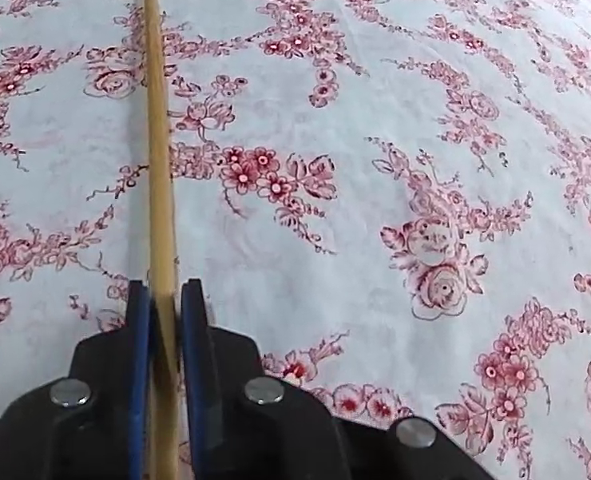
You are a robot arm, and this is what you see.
estimated depth of the spot at pixel (89, 54): 0.18 metres
the spot at pixel (341, 223) vs the spot at pixel (164, 454) nearer: the spot at pixel (164, 454)
distance between the spot at pixel (525, 176) and the spot at pixel (89, 54): 0.19 metres
dist the spot at pixel (341, 223) to the spot at pixel (484, 172): 0.07 metres
